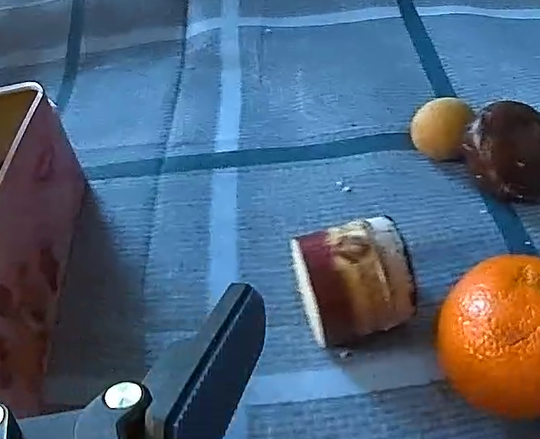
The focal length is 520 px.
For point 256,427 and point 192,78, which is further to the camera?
point 192,78

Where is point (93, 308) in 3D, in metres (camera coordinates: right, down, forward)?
(-0.066, 0.033, 0.181)

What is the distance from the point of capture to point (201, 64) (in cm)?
27.3

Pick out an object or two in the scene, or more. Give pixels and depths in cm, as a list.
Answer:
- orange (510, 337): 11.2 cm
- dark brown fruit (510, 152): 17.1 cm
- small yellow fruit (443, 127): 19.3 cm

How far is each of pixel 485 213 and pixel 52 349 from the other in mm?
168

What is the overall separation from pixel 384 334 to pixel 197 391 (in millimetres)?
83

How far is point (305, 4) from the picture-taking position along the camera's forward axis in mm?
287

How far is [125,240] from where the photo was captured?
0.201 meters

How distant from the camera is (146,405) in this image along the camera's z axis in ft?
0.274

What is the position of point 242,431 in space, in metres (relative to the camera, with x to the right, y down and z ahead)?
(-0.011, 0.062, 0.143)

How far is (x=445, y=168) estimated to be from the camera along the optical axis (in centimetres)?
19.9

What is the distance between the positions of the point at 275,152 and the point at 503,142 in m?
0.096

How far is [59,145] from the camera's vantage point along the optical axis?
7.89 inches

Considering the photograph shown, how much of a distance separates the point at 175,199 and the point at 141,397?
0.441 ft

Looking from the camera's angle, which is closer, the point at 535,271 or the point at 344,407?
the point at 535,271

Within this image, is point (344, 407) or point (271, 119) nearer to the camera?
point (344, 407)

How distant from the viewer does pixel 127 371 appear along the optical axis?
162 mm

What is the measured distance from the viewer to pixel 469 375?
0.116 metres
